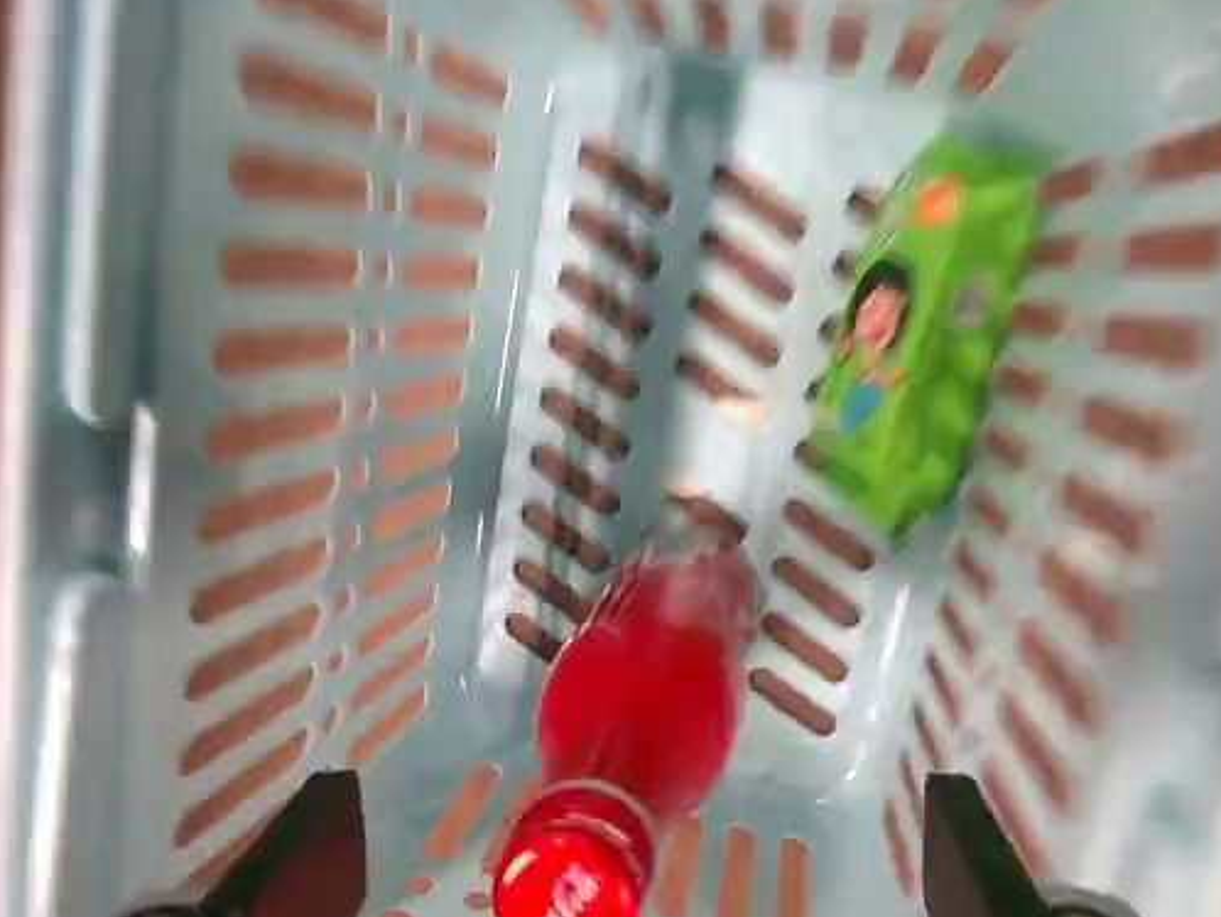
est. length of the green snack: 12.0cm
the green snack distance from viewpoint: 27.8cm
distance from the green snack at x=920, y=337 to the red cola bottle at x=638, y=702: 13.9cm
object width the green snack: 5.0cm
